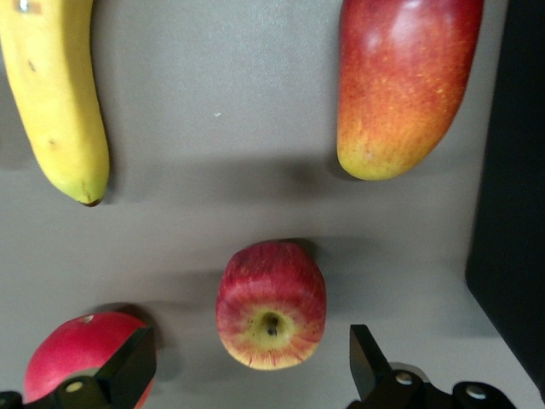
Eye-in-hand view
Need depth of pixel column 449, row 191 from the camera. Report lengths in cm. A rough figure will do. 21 centimetres
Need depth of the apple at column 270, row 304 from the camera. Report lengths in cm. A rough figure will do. 17 centimetres
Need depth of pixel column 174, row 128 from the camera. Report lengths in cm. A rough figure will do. 21 centimetres
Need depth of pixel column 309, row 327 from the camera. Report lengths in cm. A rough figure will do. 18 centimetres
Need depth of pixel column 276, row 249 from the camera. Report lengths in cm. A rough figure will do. 20 centimetres
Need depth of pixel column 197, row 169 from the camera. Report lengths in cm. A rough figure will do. 21 centimetres
